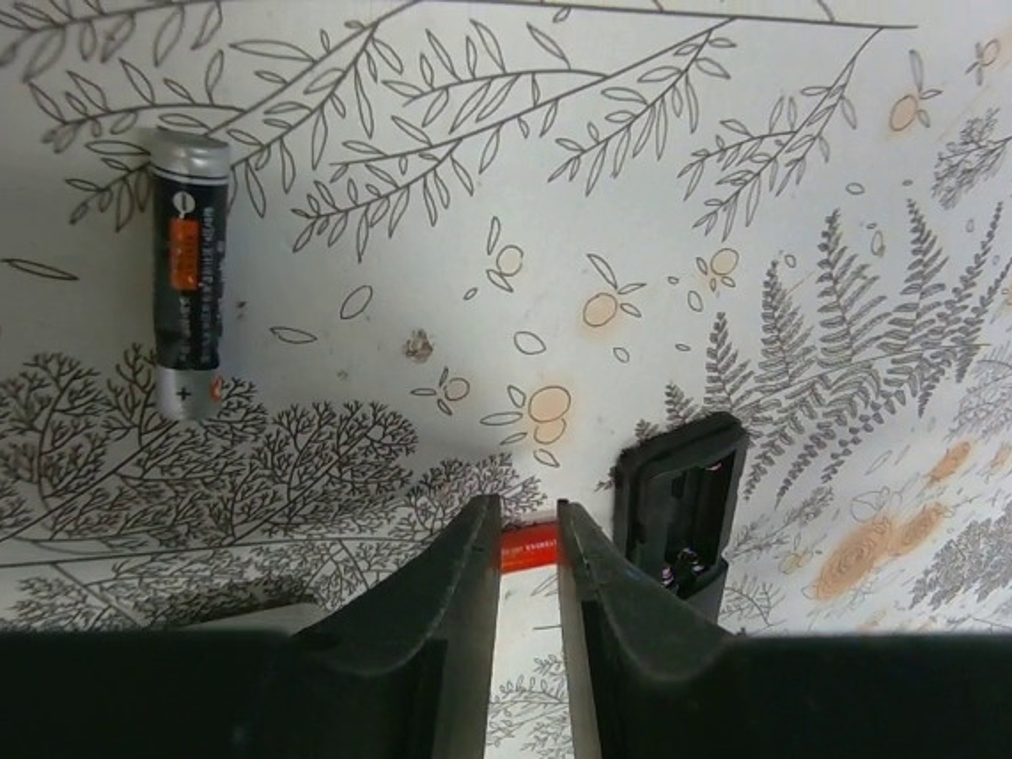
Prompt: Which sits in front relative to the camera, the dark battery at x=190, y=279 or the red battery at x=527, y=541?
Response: dark battery

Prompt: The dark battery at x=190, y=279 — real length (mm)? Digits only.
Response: 42

